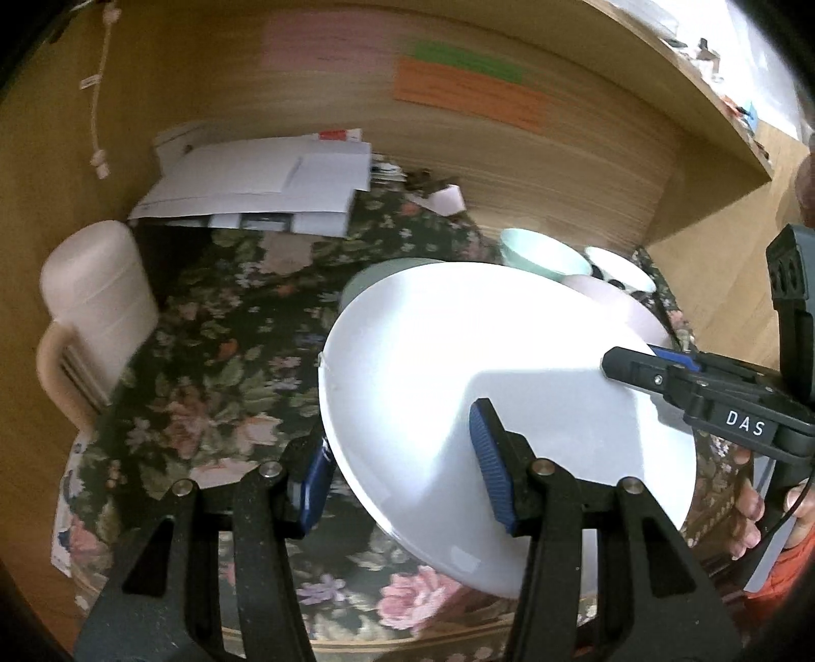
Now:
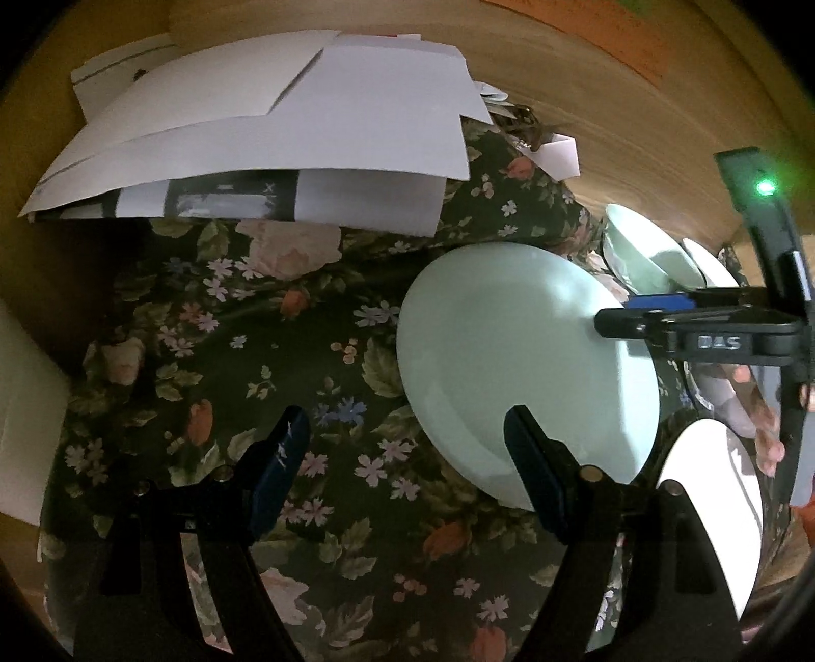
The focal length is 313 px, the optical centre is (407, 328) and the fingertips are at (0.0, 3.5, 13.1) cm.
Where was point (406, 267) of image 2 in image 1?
[349, 272]
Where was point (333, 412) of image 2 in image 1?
[304, 339]
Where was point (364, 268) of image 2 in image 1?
[325, 272]
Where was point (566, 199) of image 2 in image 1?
[453, 226]
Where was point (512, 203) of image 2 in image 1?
[406, 230]
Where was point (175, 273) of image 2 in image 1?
[220, 269]
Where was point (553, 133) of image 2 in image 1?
[444, 184]
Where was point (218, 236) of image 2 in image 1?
[248, 248]
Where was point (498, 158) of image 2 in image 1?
[394, 205]
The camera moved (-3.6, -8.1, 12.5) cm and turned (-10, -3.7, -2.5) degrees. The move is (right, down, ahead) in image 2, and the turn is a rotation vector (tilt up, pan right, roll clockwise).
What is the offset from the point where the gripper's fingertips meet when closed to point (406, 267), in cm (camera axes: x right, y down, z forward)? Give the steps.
Same point in image 1: (349, 272)
Lens distortion: small
With the camera's turn undone = (349, 272) rotated by (10, 3.7, 2.5) degrees = (371, 212)
Parallax in y = 212 - 267 = -55 px
Pixels from centre = 212 - 328 = -116 px
Depth = (focal length · move down - pixels from centre · move ahead) / parallax = (313 · (-8.1) - (-116) · 12.5) / (-55) = (-2535.3 - (-1450)) / (-55) = -1085.3 / (-55) = 19.7 cm
Right of the camera = (x - centre x) · depth / focal length = (406 - 407) · 19.7 / 313 = -0.1 cm
Down from the camera = (y - centre y) · depth / focal length = (267 - 328) · 19.7 / 313 = -3.8 cm
Offset = (right, down, depth) - fingertips = (-0.1, -3.8, 19.7) - (0.0, 3.5, 13.1) = (-0.1, -7.3, 6.6) cm
Would closing now pinch that exact spot? no
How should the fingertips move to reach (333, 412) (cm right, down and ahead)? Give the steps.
Same point in image 1: (304, 339)
Lens distortion: small
With the camera's turn undone = (304, 339) rotated by (10, 3.7, 2.5) degrees = (326, 280)
Parallax in y = 280 - 412 = -132 px
Pixels from centre = 280 - 328 = -48 px
Depth = (focal length · move down - pixels from centre · move ahead) / parallax = (313 · (-8.1) - (-48) · 12.5) / (-132) = (-2535.3 - (-600)) / (-132) = -1935.3 / (-132) = 14.7 cm
Right of the camera ≈ -3.6 cm
Down from the camera ≈ 4.1 cm
Offset = (right, down, depth) - fingertips = (-3.6, 4.1, 14.7) - (0.0, 3.5, 13.1) = (-3.6, 0.6, 1.6) cm
Would closing now pinch that exact spot? maybe
